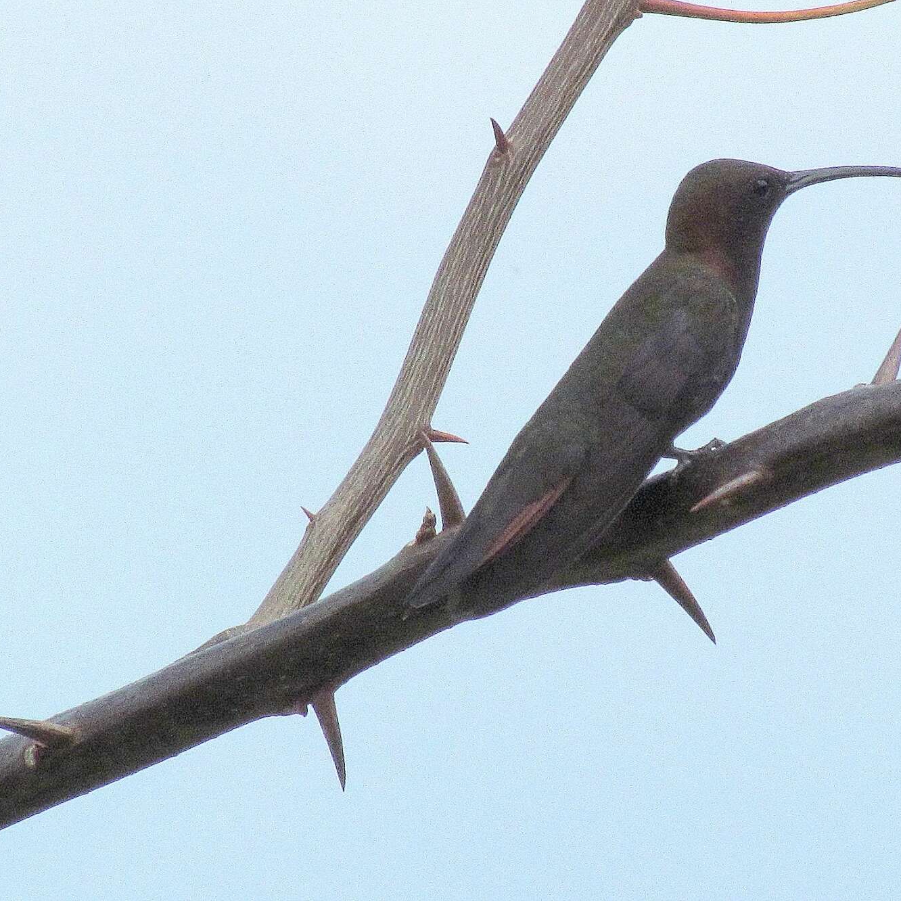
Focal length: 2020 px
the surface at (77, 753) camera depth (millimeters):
330
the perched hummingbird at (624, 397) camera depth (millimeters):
371
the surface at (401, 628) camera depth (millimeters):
328
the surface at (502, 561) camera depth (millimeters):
334
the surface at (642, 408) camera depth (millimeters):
368
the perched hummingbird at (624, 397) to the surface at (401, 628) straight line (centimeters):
6.7
